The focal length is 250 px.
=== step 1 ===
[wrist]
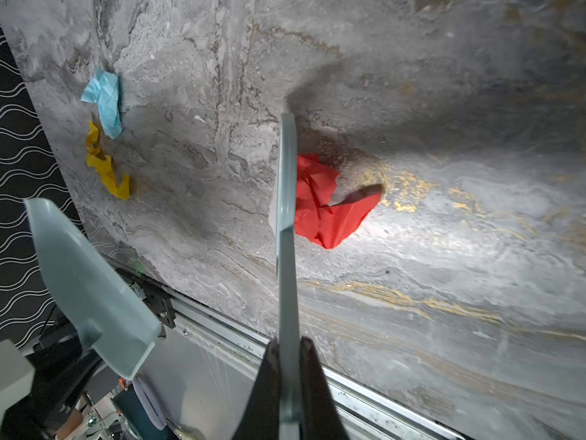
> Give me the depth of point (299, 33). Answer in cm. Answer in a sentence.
In camera coordinates, point (299, 33) has a depth of 16.0 cm.
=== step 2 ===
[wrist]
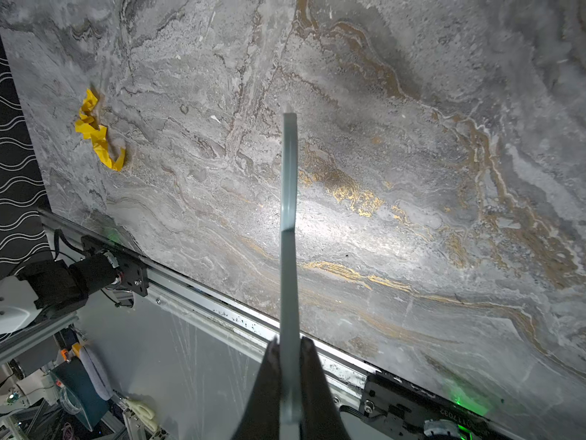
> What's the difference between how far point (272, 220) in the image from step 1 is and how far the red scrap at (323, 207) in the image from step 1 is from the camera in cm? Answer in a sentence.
The distance from the camera to point (272, 220) in the image from step 1 exceeds that to the red scrap at (323, 207) in the image from step 1 by 4.4 cm.
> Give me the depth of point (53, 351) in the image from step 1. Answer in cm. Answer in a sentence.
Point (53, 351) in the image from step 1 appears at a camera distance of 22.7 cm.
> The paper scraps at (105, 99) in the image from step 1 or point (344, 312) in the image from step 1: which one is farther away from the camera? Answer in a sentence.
Between point (344, 312) in the image from step 1 and the paper scraps at (105, 99) in the image from step 1, the one that lies farther from the camera is the paper scraps at (105, 99) in the image from step 1.
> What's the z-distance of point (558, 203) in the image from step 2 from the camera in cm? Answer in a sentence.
The camera sees point (558, 203) in the image from step 2 at a depth of 18.3 cm.
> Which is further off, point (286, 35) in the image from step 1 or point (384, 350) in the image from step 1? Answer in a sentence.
Of point (286, 35) in the image from step 1 and point (384, 350) in the image from step 1, the one with the larger depth is point (384, 350) in the image from step 1.
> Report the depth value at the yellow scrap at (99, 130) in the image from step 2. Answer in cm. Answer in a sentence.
The yellow scrap at (99, 130) in the image from step 2 has a depth from the camera of 39.6 cm.
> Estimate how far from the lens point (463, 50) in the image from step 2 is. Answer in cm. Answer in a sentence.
The range from the camera to point (463, 50) in the image from step 2 is 17.9 cm.
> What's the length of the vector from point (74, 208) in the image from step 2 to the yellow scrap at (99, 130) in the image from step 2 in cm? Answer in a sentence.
The distance from point (74, 208) in the image from step 2 to the yellow scrap at (99, 130) in the image from step 2 is 23.0 cm.
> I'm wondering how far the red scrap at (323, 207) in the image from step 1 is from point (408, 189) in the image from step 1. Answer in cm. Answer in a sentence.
The distance separating point (408, 189) in the image from step 1 and the red scrap at (323, 207) in the image from step 1 is roughly 5.9 cm.
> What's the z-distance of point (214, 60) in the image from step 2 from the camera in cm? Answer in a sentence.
From the lens, point (214, 60) in the image from step 2 is about 26.8 cm away.
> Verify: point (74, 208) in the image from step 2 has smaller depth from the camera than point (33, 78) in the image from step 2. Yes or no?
No.
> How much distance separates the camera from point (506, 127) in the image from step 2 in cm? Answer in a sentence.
As far as I can tell, point (506, 127) in the image from step 2 is 18.2 cm from the camera.
